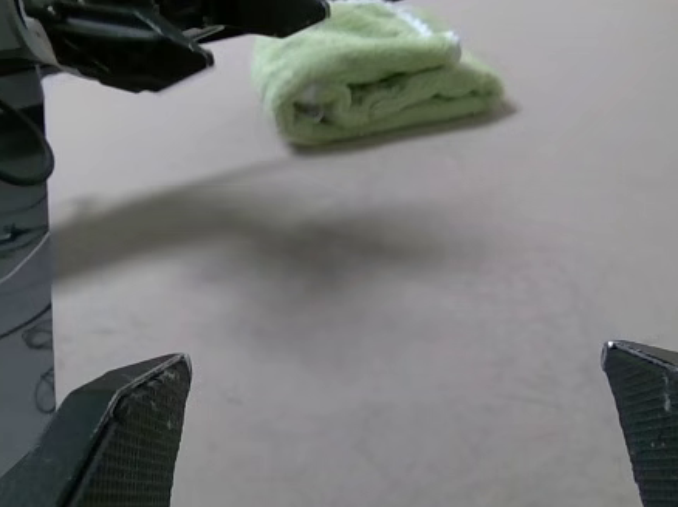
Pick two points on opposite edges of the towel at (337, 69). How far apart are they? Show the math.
Actual size ≈ 13.7 cm
Opposite edges: (256, 85), (460, 47)
Size in pixels = √((460 − 256)² + (85 − 47)²) = 208 px
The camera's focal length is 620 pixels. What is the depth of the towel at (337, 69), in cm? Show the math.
Depth = focal length × actual size / size in pixels = 620 × 13.7 / 208 = 40.8 cm
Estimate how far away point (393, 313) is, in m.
0.265
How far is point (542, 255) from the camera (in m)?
0.296
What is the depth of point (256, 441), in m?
0.220
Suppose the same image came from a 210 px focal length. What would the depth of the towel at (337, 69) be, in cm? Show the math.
Depth = focal length × actual size / size in pixels = 210 × 13.7 / 208 = 13.8 cm
